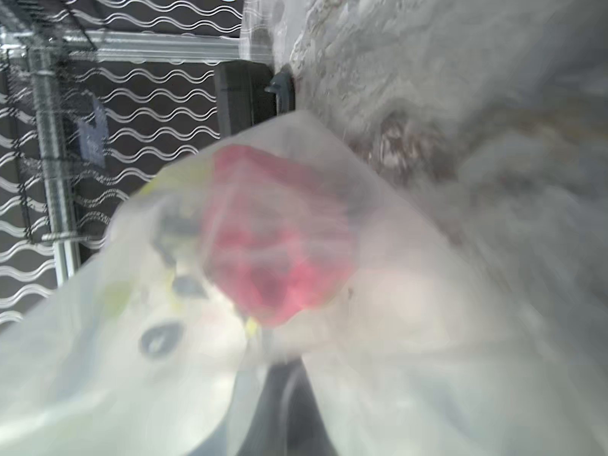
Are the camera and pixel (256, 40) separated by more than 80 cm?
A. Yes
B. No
B

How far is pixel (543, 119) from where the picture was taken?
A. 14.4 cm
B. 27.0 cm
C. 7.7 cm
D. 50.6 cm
C

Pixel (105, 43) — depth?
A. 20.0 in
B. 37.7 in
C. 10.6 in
A

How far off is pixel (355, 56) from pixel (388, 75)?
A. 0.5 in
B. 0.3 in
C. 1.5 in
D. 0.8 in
C

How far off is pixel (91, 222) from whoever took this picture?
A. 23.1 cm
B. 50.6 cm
B

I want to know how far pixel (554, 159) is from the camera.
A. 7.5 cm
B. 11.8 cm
A

